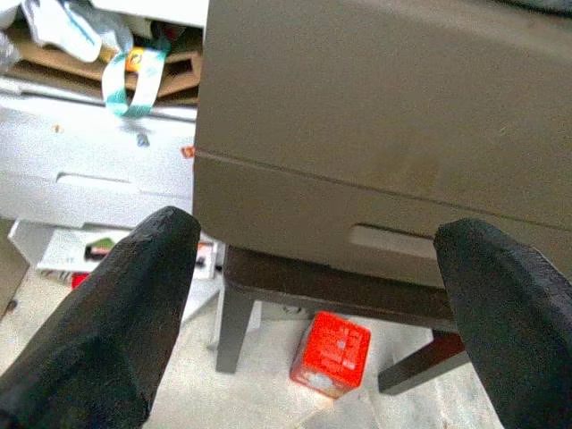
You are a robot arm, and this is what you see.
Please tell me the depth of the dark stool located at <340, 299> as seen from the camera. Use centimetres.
39 centimetres.
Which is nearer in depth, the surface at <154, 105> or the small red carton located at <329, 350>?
The surface at <154, 105>.
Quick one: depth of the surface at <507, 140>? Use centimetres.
23 centimetres.
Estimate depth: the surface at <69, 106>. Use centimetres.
45 centimetres.
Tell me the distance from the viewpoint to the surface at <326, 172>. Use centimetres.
25 centimetres.
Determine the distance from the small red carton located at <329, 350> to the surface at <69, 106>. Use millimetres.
563 millimetres.
